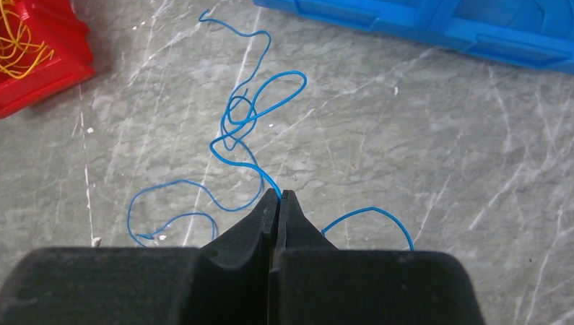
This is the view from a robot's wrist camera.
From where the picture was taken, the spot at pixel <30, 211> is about 14.3in away.
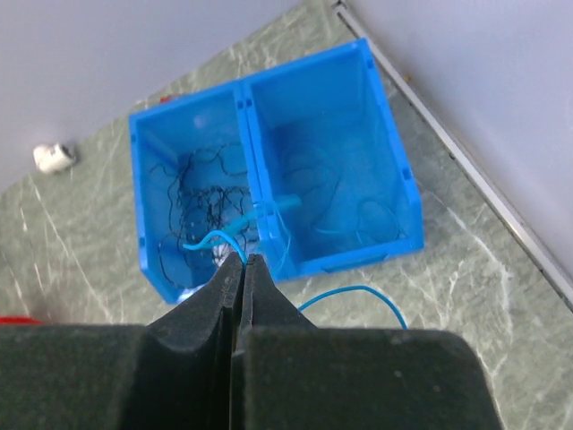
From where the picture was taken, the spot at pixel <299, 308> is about 19.1in away.
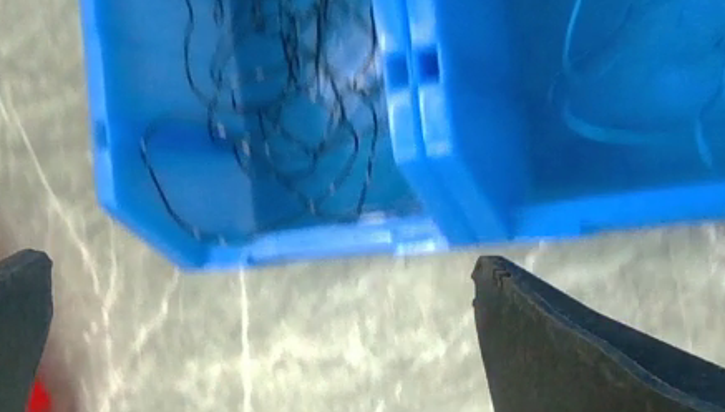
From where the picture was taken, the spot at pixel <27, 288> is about 5.1in away.
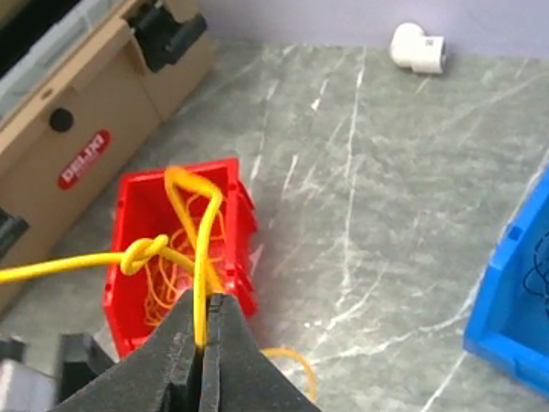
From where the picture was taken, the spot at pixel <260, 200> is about 27.1in away.
